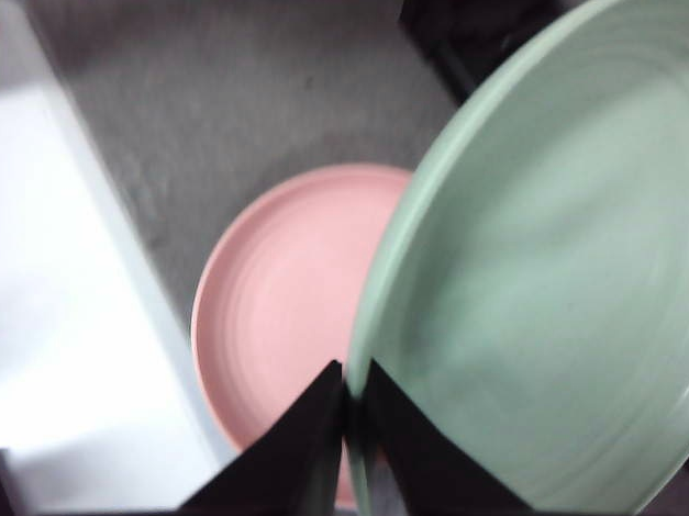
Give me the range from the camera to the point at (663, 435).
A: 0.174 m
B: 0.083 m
A: 0.174 m
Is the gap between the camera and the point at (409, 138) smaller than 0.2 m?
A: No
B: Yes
A: No
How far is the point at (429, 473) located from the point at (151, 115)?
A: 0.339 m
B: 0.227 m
A: 0.339 m
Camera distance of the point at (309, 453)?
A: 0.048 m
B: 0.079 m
B: 0.079 m
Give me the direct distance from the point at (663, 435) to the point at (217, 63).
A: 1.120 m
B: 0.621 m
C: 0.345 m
C: 0.345 m
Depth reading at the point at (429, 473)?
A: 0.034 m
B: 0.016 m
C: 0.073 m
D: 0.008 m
C: 0.073 m
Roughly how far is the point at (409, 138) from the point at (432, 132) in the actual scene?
0.018 m
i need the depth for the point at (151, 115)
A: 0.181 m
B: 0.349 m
B: 0.349 m
